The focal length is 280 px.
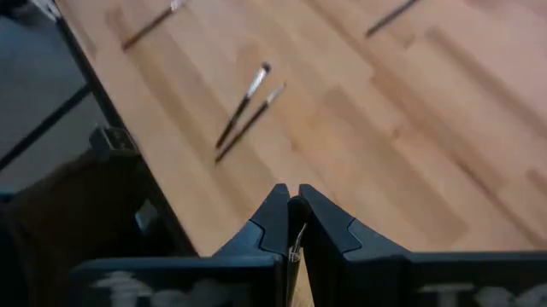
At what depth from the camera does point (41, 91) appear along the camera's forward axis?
1646mm

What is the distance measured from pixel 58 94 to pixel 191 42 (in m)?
1.640

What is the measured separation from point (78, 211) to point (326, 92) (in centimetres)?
60.4

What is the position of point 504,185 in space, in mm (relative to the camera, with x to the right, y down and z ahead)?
(243, 35, 288)

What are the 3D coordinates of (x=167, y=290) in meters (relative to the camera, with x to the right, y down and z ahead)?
(-0.013, 0.017, 0.034)

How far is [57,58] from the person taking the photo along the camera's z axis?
1.657m

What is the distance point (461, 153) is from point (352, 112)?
12.5 centimetres

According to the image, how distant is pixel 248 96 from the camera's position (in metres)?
0.379

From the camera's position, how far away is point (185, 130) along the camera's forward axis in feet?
1.295

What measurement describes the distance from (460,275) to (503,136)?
0.345m

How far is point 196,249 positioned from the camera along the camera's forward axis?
0.362m

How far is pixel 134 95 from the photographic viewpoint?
1.405ft

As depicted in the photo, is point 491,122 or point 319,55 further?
point 319,55

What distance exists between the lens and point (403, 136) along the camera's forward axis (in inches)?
12.63

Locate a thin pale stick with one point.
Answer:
[296,243]

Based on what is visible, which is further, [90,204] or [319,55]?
[90,204]

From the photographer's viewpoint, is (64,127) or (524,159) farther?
(64,127)

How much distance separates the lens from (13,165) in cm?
160.3
